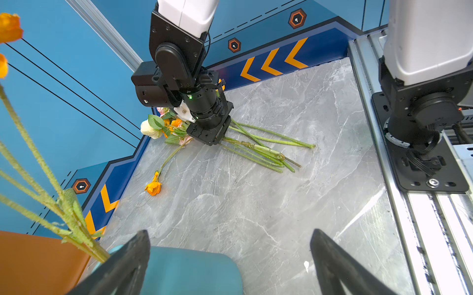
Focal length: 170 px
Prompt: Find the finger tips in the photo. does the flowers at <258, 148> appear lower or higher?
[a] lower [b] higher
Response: b

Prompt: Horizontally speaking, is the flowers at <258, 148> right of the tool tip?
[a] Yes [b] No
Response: a

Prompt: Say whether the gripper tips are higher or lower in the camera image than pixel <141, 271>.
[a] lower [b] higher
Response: b

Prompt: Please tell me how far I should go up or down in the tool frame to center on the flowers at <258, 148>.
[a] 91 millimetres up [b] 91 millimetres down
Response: b

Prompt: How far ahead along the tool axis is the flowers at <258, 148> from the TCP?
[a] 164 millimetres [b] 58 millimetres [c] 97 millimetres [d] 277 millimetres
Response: d

